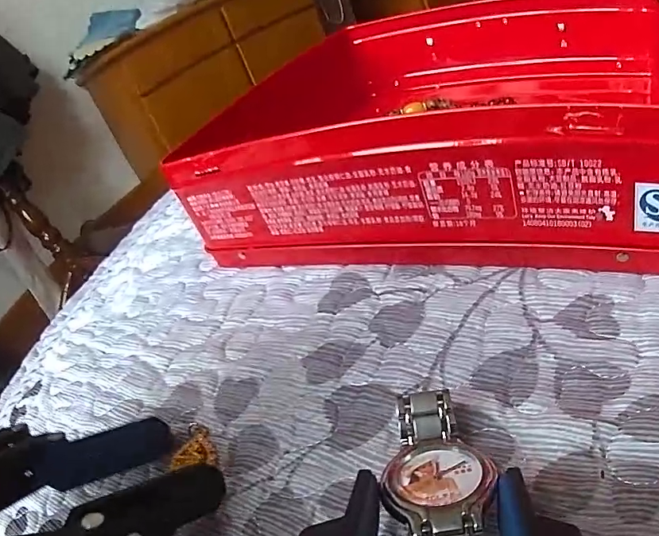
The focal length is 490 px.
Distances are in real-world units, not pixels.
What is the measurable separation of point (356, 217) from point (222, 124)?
0.127 metres

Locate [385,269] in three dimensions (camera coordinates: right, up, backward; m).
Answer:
(0.024, -0.001, -0.212)

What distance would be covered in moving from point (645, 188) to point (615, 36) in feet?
0.731

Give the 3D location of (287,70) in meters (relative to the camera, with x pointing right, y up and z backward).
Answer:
(-0.035, 0.140, -0.327)

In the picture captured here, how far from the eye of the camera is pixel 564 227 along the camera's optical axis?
15.9cm

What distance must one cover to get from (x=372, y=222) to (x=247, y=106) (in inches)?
5.74

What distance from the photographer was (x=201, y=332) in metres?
0.234

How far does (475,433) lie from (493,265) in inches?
2.96

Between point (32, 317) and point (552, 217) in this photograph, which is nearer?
point (552, 217)

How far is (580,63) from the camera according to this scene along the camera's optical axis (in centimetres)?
30.3

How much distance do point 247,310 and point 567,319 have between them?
14.3cm

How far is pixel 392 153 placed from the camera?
172mm

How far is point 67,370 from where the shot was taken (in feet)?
0.878

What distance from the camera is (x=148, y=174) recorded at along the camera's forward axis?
179.8 centimetres

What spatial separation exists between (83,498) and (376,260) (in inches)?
6.71

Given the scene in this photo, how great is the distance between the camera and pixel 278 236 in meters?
0.232

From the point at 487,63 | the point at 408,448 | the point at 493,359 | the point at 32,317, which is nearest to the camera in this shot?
the point at 408,448

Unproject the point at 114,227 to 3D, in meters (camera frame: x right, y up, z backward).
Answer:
(-0.776, 0.171, -1.635)

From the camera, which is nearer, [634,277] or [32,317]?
[634,277]

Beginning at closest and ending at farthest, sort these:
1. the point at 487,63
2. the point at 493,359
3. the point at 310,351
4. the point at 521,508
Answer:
1. the point at 521,508
2. the point at 493,359
3. the point at 310,351
4. the point at 487,63

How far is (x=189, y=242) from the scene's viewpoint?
1.044 ft

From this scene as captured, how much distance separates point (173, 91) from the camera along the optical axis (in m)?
1.472

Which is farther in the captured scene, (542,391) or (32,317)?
(32,317)
